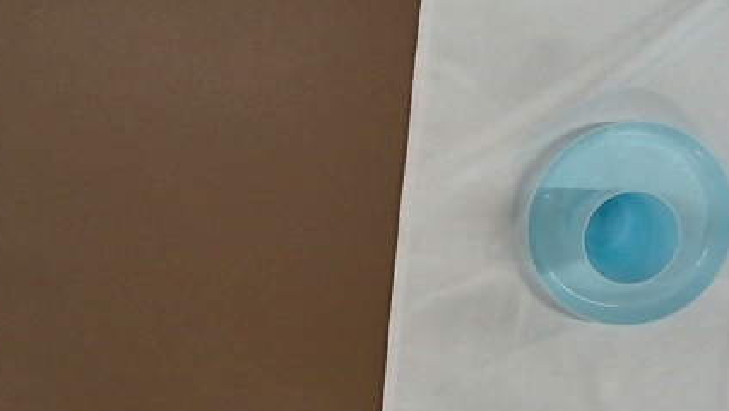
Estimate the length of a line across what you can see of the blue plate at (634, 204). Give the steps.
Actual size ~ 18.2 cm
Opposite edges: (631, 122), (631, 322)
Apparent size = 322 - 122 = 200 px
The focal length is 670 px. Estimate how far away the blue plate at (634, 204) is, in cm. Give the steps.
Depth = focal length * actual size / apparent size = 670 * 18.2 / 200 = 61.0 cm
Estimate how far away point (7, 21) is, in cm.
58.4
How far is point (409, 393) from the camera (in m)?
0.64
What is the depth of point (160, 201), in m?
0.61
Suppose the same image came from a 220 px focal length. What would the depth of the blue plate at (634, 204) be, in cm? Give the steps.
Depth = focal length * actual size / apparent size = 220 * 18.2 / 200 = 20.0 cm
